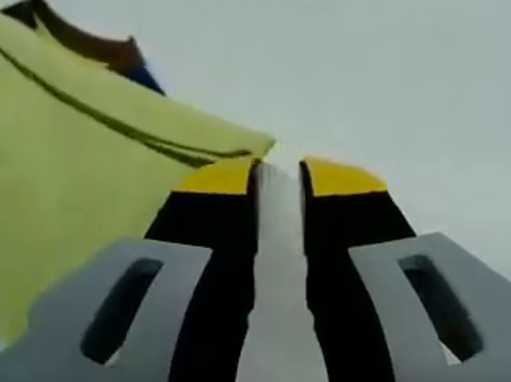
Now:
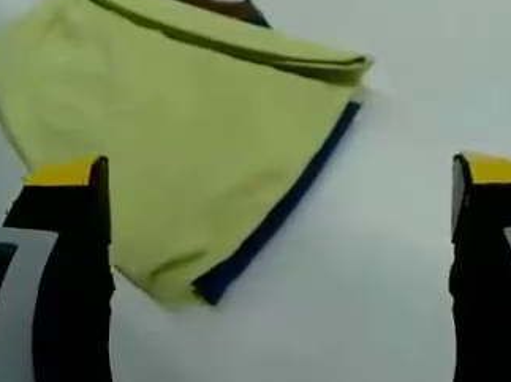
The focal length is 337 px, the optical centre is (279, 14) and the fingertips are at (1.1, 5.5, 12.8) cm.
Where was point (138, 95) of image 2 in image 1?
[13, 164]
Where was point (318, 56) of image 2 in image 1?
[179, 138]
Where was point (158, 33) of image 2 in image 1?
[39, 88]
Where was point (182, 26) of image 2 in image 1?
[55, 83]
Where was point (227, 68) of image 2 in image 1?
[96, 141]
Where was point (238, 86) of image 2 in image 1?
[106, 163]
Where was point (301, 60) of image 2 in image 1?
[162, 141]
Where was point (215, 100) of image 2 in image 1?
[82, 184]
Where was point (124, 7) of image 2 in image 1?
[9, 52]
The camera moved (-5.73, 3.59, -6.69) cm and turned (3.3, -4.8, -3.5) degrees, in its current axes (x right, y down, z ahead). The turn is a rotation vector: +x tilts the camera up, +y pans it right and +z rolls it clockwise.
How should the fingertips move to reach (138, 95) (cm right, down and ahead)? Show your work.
In image 1: (13, 164)
Lens distortion: too large to triangulate
Depth by eye ≈ 22.0 cm
Right of the camera ≈ -10.1 cm
Down from the camera ≈ 5.8 cm
Offset = (right, down, depth) − fingertips = (-10.1, 5.8, 22.0) − (1.1, 5.5, 12.8) = (-11.2, 0.3, 9.2) cm
If I closed now, would that point be between the fingertips? no
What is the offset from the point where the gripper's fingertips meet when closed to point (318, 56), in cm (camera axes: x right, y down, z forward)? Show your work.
In image 1: (179, 138)
Lens distortion: noticeable, but triangulation still works here
Corrected for the turn = (179, 138) rotated by (-3.3, 4.8, 3.5) degrees = (199, 152)
Parallax in x = 199 − 318 = -119 px
Pixels from centre = 199 − 279 = -80 px
Depth = (focal length × move right − pixels from centre × move ahead) / parallax = (337 × (-5.73) − (-80) × (-6.69)) / (-119) = (-1931.01 − 535.2) / (-119) = -2466.21 / (-119) = 20.7 cm
Right of the camera = (x − centre x) × depth / focal length = (318 − 279) × 20.7 / 337 = 2.4 cm
Down from the camera = (y − centre y) × depth / focal length = (56 − 14) × 20.7 / 337 = 2.6 cm
Offset = (right, down, depth) − fingertips = (2.4, 2.6, 20.7) − (1.1, 5.5, 12.8) = (1.3, -2.9, 7.9) cm
If I closed now, would that point be between the fingertips? no
